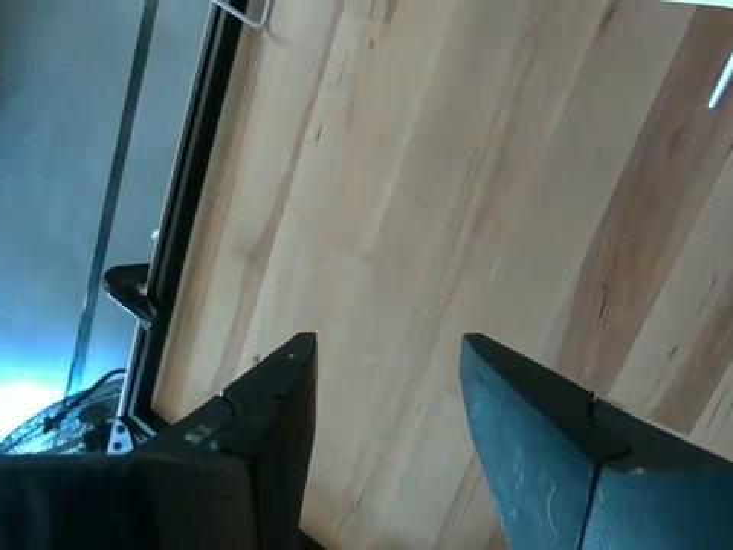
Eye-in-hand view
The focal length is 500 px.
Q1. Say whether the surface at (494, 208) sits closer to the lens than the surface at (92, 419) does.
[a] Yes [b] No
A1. a

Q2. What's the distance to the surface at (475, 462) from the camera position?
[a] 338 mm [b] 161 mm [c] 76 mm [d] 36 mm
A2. a

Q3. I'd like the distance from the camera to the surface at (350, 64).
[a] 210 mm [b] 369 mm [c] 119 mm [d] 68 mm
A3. b

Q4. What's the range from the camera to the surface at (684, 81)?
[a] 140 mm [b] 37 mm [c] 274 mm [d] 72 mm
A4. c

